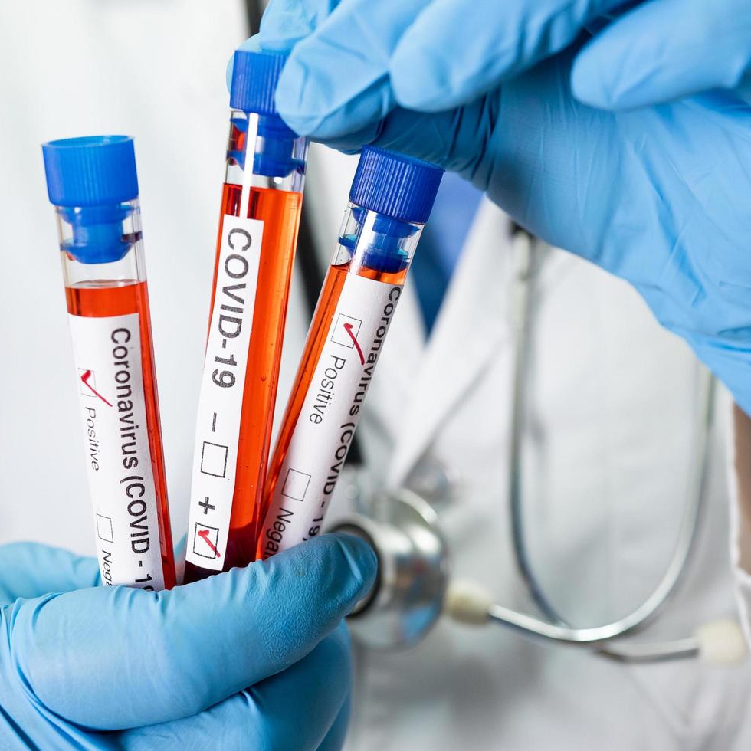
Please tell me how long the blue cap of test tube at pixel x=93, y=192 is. About 0.9 inches.
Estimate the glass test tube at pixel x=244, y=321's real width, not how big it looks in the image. It measures about 0.5 inches.
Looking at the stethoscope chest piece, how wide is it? That'd be about 1.6 inches.
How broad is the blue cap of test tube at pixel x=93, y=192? About 0.6 inches.
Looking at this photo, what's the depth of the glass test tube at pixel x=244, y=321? Depth: 9.0 inches.
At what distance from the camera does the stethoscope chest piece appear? 12.2 inches.
